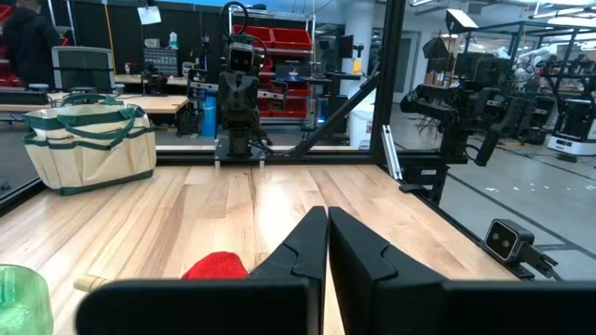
At what distance from the camera does the spot at pixel (293, 67) appear?
[1] 7.17 metres [2] 4.50 metres
2
What's the 3D distance the spot at pixel (557, 182) to the spot at pixel (389, 218)?
[1] 3.84 metres [2] 6.29 metres
1
The spot at pixel (2, 152) is further than the spot at pixel (31, 280) by how much?
[1] 1.69 metres [2] 0.95 metres [3] 3.01 metres
3
Is the spot at pixel (557, 182) or is the spot at pixel (389, 218) the farther one from the camera?
[1] the spot at pixel (557, 182) [2] the spot at pixel (389, 218)
1
How far away from the viewer does the spot at pixel (417, 253) sit?
[1] 0.65 metres [2] 0.43 metres
2
Give me the depth of the spot at pixel (568, 60).
[1] 1.55 metres [2] 4.28 metres [3] 2.57 metres
2
